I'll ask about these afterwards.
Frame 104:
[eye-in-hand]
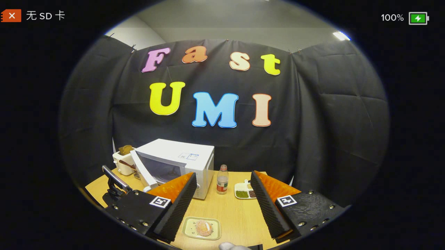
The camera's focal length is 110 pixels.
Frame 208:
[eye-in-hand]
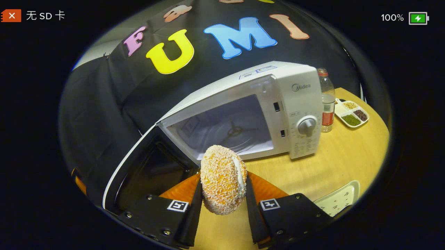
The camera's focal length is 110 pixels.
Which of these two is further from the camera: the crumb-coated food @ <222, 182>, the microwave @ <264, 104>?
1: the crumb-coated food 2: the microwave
2
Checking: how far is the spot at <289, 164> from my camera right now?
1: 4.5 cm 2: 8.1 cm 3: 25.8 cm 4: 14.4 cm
3
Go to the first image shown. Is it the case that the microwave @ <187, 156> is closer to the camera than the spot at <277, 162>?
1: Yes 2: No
1
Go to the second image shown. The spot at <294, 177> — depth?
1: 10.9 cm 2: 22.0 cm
2
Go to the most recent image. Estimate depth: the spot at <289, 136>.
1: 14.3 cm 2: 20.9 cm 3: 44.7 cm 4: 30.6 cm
2
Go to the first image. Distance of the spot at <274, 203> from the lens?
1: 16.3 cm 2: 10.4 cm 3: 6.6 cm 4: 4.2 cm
3
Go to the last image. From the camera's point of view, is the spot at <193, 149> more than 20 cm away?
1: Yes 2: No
1
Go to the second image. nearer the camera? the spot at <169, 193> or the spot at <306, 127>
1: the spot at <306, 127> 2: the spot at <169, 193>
2
